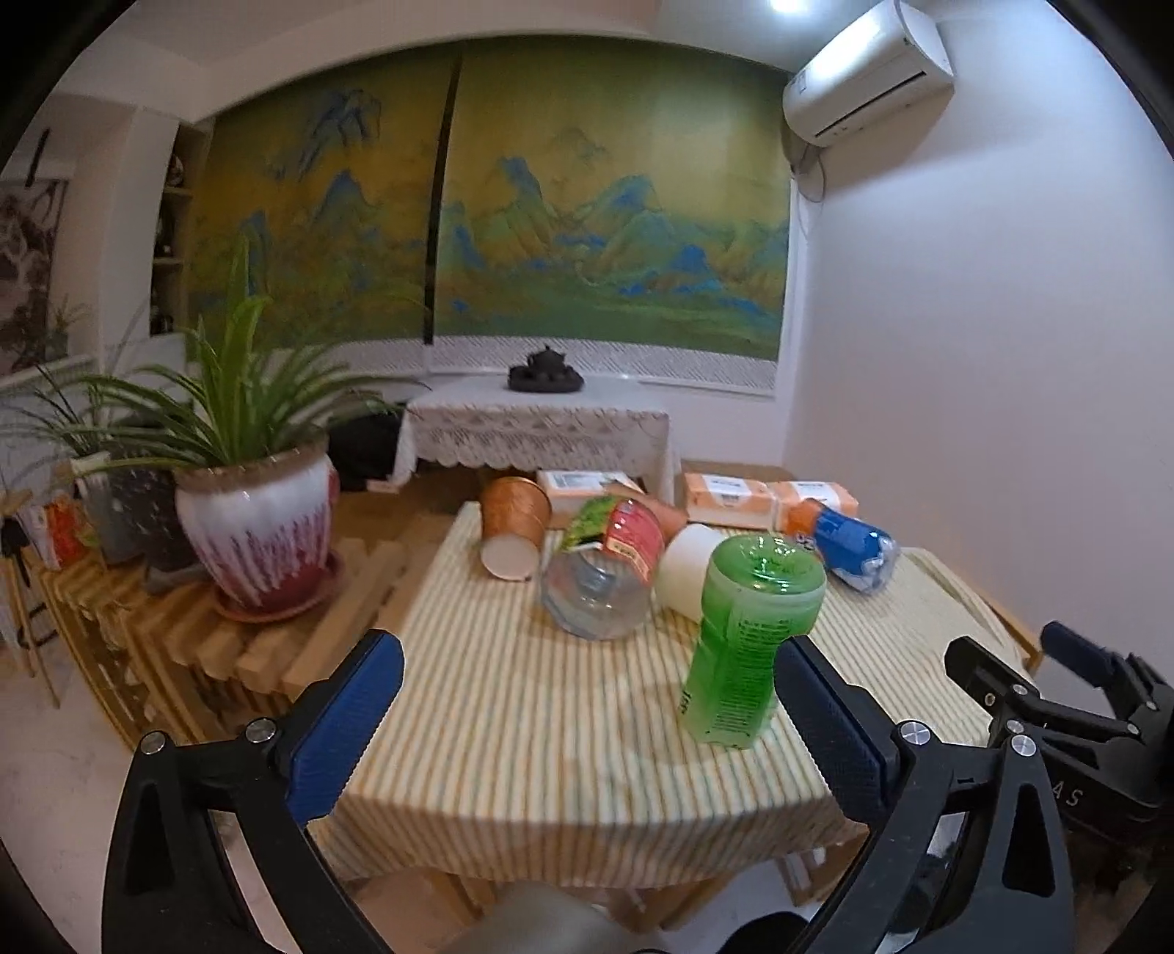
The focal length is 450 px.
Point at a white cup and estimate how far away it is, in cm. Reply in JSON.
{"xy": [686, 579], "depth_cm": 33.6}
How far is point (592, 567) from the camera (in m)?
0.31
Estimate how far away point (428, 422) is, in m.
1.16
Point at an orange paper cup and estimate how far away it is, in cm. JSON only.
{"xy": [513, 529], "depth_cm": 38.9}
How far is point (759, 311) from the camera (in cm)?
172.4
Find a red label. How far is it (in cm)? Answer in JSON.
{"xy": [635, 533], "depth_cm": 33.9}
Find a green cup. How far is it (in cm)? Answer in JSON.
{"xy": [742, 638], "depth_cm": 21.1}
